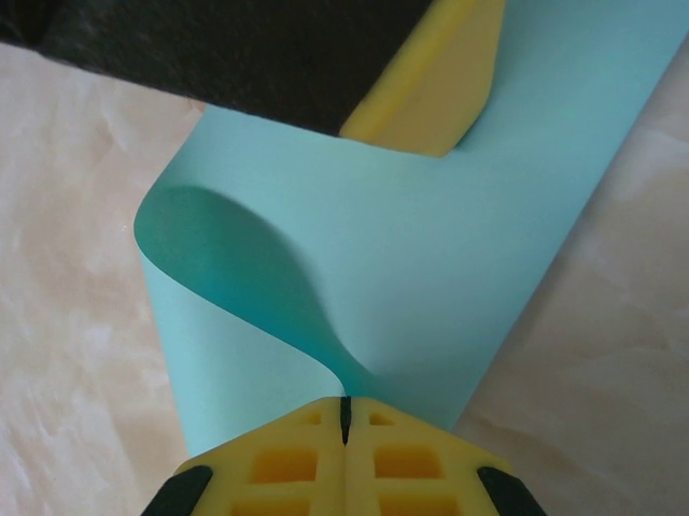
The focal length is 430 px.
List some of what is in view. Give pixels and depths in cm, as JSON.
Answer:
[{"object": "sheet", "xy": [431, 280], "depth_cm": 9.4}]

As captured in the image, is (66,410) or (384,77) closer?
(384,77)

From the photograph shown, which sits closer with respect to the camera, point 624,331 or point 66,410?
point 624,331

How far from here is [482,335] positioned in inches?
3.58

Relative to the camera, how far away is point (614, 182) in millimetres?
82

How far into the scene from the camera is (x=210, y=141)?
11.6 centimetres

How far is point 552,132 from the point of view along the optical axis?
0.280 feet

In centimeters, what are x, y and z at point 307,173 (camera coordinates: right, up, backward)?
(-0.9, 2.2, -10.5)

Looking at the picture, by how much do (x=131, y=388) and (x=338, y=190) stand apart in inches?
3.72

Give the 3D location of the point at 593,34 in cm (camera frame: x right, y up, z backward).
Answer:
(4.9, 4.5, -8.2)

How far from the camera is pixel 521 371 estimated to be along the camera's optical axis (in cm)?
8.9

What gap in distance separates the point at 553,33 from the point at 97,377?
162mm

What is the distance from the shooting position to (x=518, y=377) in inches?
3.52

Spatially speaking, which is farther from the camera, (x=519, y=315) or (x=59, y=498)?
(x=59, y=498)

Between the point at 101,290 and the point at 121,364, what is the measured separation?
25mm

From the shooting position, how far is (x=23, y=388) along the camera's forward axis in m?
0.158

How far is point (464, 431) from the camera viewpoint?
94 millimetres

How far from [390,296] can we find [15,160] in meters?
0.154
